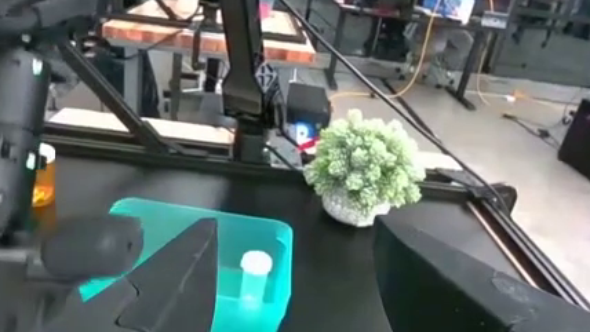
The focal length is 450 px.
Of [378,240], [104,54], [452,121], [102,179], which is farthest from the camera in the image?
[452,121]

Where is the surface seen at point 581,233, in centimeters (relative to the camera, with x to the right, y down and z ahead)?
(162.2, 38.5, 265.1)

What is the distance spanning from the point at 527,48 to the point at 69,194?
535.4 cm

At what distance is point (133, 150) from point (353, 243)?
363 millimetres

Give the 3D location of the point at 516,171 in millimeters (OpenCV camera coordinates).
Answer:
(1591, 40, 3343)

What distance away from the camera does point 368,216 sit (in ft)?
1.917

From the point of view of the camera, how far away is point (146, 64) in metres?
1.974

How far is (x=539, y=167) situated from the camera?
3.490 metres

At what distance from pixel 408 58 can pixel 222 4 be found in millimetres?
4617

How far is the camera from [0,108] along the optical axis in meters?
0.242

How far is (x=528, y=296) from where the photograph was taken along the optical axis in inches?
2.73

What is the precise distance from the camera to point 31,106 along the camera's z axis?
255 mm

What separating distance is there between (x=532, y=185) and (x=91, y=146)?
3.173 m

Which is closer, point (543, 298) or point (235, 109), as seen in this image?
point (543, 298)

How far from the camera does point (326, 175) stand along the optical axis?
566 millimetres

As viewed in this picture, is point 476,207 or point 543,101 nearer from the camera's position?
point 476,207

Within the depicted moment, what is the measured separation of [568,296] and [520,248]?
97 millimetres

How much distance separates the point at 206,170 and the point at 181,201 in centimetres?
10.1

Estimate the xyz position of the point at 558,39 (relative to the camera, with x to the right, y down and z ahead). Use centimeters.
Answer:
(276.8, -133.6, 488.1)

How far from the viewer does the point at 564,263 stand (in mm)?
2337

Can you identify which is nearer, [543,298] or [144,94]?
[543,298]

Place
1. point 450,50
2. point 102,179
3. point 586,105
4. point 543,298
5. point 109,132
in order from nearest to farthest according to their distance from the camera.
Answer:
point 543,298
point 102,179
point 109,132
point 586,105
point 450,50

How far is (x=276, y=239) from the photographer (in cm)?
46.7
